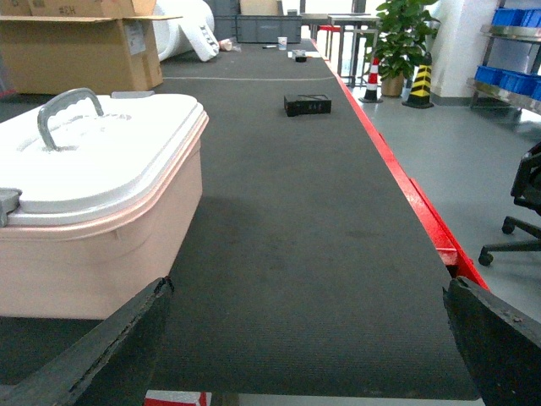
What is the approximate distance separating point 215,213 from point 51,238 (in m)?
0.30

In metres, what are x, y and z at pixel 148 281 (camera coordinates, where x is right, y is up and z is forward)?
(-0.128, -0.071, 0.342)

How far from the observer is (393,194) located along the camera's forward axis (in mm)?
606

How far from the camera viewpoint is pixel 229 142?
834 mm

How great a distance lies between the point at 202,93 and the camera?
50.71 inches

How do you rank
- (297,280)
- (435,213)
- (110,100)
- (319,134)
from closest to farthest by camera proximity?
(297,280), (110,100), (435,213), (319,134)

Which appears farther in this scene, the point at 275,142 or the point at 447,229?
the point at 275,142

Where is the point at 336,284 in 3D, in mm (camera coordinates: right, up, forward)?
(73, -89, 409)

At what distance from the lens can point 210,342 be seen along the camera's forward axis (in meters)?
0.34

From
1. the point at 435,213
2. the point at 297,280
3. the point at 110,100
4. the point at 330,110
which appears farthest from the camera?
the point at 330,110

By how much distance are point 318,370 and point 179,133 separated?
30.1 cm

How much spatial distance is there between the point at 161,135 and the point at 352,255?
0.28 m

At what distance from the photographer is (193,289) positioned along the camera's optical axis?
1.314 ft

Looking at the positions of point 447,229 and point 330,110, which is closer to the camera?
point 447,229

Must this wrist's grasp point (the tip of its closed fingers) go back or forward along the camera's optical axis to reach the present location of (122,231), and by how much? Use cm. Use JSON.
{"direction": "forward", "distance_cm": 17.9}

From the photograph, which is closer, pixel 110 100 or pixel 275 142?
pixel 110 100

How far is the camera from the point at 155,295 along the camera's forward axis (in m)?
0.09

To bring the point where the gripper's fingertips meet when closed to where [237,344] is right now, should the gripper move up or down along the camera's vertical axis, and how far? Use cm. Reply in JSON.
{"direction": "down", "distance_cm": 11.3}

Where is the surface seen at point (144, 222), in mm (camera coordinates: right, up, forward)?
(-118, -10, 306)

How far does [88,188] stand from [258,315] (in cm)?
21.3

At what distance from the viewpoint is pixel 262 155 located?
2.504 feet

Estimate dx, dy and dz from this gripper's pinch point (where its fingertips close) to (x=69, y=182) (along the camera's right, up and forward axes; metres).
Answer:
(-0.177, 0.046, 0.175)

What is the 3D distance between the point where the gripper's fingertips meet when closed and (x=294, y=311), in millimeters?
289

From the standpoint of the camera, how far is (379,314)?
37.2 centimetres

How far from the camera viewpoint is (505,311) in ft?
0.26

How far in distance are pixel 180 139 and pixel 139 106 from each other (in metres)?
0.13

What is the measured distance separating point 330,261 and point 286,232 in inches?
3.43
